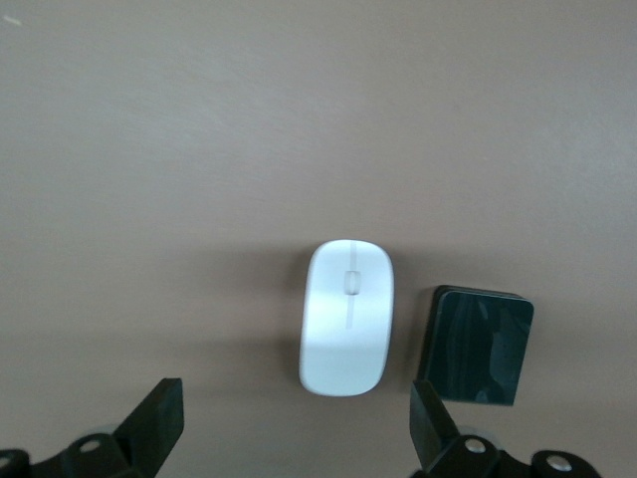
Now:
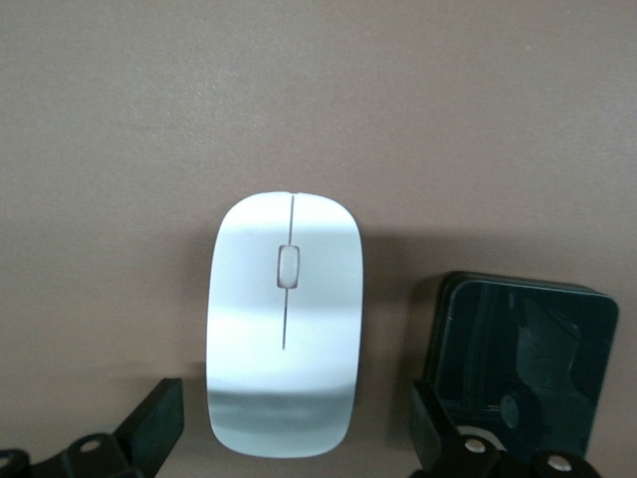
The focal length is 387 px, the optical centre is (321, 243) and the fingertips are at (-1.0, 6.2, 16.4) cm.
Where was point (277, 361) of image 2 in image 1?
[343, 336]
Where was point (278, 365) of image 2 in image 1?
[344, 338]
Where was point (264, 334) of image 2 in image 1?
[337, 319]
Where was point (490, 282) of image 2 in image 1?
[464, 292]
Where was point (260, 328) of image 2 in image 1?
[335, 316]
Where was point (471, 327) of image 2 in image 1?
[452, 317]
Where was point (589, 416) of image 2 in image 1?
[515, 383]
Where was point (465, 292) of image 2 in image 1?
[449, 297]
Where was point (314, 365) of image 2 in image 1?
[364, 338]
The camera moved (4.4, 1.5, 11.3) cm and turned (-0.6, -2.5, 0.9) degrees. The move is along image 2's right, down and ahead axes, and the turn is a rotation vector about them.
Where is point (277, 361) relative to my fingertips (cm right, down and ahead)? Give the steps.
In image 1: (343, 336)
Lens distortion: small
Corrected for the turn = (343, 336) rotated by (0.6, 2.5, -0.9) degrees = (361, 332)
Disparity in x = 361 - 277 = 84 px
Pixels from centre = 361 - 321 = 40 px
Depth = (focal length * move right - pixels from centre * move ahead) / disparity = (387 * 4.4 - 40 * 11.3) / 84 = (1702.8 - 452) / 84 = 1250.8 / 84 = 14.9 cm
Right of the camera = (x - centre x) * depth / focal length = (277 - 321) * 14.9 / 387 = -1.7 cm
Down from the camera = (y - centre y) * depth / focal length = (361 - 243) * 14.9 / 387 = 4.5 cm
Offset = (right, down, depth) - fingertips = (-1.7, 4.5, 14.9) - (-1.0, 6.2, 16.4) = (-0.7, -1.7, -1.5) cm
If I closed now, would that point be between the fingertips? maybe
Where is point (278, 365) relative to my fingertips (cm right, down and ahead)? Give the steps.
In image 1: (344, 338)
Lens distortion: small
Corrected for the turn = (344, 338) rotated by (0.6, 2.5, -0.9) degrees = (362, 334)
Disparity in x = 362 - 278 = 84 px
Pixels from centre = 362 - 321 = 41 px
Depth = (focal length * move right - pixels from centre * move ahead) / disparity = (387 * 4.4 - 41 * 11.3) / 84 = (1702.8 - 463.3) / 84 = 1239.5 / 84 = 14.8 cm
Right of the camera = (x - centre x) * depth / focal length = (278 - 321) * 14.8 / 387 = -1.6 cm
Down from the camera = (y - centre y) * depth / focal length = (365 - 243) * 14.8 / 387 = 4.7 cm
Offset = (right, down, depth) - fingertips = (-1.6, 4.7, 14.8) - (-1.0, 6.2, 16.4) = (-0.6, -1.5, -1.6) cm
If I closed now, would that point be between the fingertips? maybe
